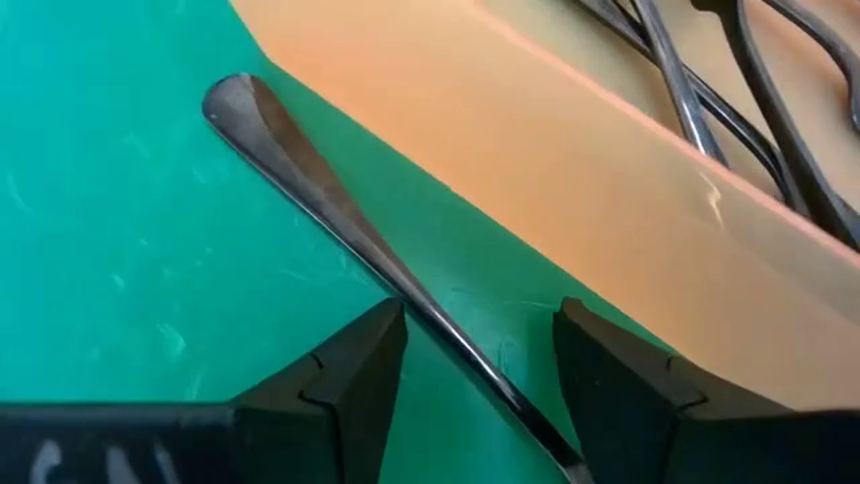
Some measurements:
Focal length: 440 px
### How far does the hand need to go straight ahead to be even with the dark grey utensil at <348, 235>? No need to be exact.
Estimated 0.01 meters.

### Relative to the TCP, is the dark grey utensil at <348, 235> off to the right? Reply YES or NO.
NO

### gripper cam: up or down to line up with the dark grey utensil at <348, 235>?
Go up.

